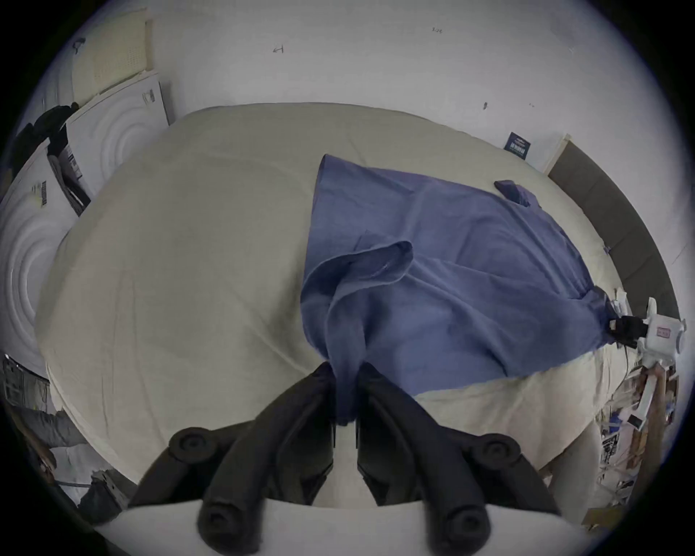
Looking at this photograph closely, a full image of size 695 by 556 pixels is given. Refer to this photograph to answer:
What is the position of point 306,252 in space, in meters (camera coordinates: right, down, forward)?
(-0.047, -0.029, 0.225)

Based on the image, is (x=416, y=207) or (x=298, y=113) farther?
(x=298, y=113)

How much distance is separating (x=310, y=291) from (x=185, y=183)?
33.1cm

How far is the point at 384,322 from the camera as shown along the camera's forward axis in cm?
18.7

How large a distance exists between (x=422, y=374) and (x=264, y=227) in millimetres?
241

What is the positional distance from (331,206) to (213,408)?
0.876 ft

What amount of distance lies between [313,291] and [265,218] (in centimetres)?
12.3

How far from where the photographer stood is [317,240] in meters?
0.233

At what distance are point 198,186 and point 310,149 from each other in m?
0.223

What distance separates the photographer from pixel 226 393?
0.474ft

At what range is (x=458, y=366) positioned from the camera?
0.176 m

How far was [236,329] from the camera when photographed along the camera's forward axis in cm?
17.5

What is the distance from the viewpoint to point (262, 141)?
1.202 ft

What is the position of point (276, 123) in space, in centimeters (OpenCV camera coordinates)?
(-19.9, -42.8, 44.0)

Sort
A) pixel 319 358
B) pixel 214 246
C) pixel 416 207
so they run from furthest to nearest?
pixel 416 207, pixel 214 246, pixel 319 358

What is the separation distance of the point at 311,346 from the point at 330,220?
15.4 cm

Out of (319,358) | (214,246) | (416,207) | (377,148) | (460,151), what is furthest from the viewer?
(460,151)

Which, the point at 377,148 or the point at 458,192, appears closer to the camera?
the point at 458,192

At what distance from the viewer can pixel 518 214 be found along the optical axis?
30.6 centimetres

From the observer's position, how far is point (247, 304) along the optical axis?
188mm

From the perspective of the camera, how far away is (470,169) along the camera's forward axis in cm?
42.8

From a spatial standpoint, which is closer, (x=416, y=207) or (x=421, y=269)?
(x=421, y=269)

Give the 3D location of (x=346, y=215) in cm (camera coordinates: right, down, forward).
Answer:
(-0.1, -8.2, 25.8)
